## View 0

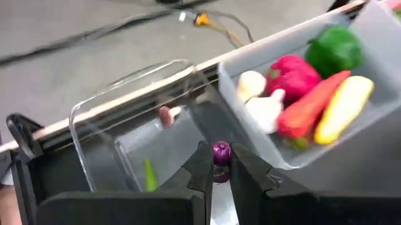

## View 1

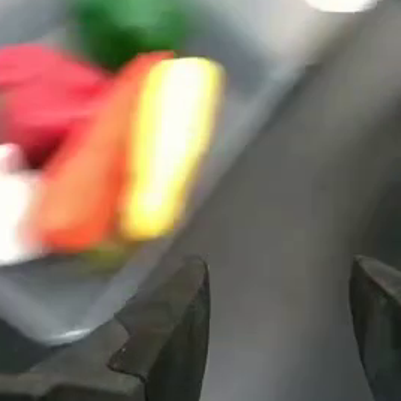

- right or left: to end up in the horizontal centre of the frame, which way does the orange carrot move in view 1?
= right
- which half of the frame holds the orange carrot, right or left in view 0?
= right
